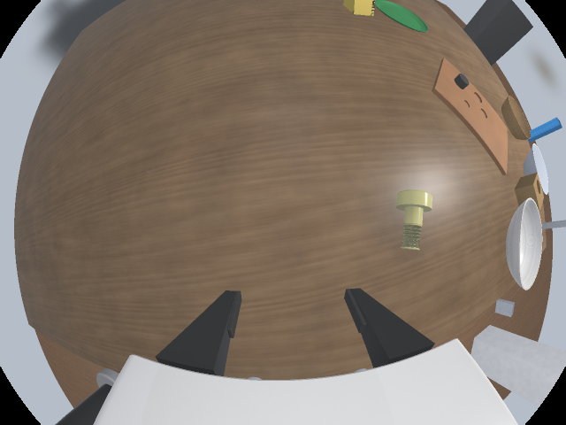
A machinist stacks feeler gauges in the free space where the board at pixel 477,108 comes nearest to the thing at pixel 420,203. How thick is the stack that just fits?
0.187 m

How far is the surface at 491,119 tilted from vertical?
89 degrees

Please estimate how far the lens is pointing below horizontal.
84 degrees

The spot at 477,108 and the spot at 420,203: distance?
0.285 m

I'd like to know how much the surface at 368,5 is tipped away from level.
71 degrees

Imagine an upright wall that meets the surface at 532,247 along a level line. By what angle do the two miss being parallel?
34 degrees

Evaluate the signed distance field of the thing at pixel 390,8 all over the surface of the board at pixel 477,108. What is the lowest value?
0.076 m

